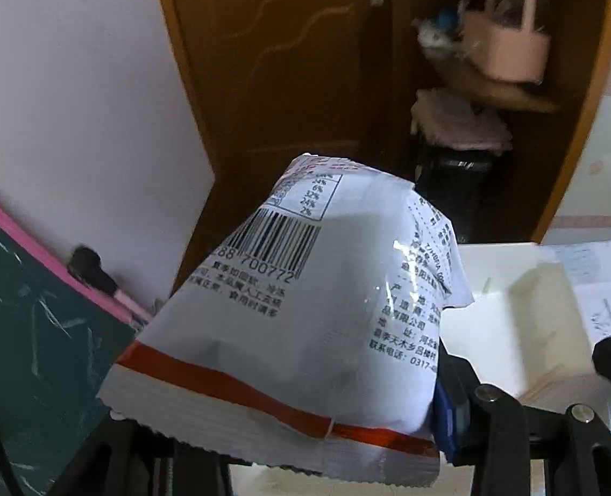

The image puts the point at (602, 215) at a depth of 73.7 cm.
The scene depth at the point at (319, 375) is 7.1 cm.
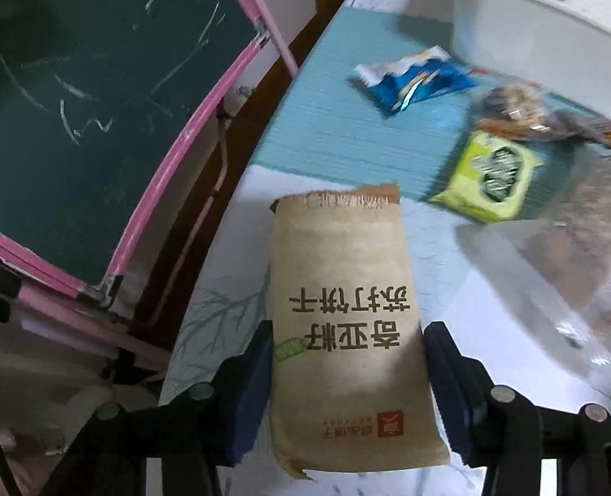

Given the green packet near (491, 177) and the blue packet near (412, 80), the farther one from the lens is the blue packet.
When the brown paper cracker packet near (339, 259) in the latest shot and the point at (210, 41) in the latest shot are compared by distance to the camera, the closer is the brown paper cracker packet near (339, 259) in the latest shot.
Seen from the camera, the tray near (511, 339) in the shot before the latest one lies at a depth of 31.6 cm.
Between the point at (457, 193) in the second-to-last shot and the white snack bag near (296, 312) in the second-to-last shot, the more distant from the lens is the point at (457, 193) in the second-to-last shot.
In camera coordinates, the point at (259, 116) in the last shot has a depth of 111.3 cm.
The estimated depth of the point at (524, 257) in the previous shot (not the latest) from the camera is 30.3 cm.
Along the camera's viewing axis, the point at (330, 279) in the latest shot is 12.3 cm out.
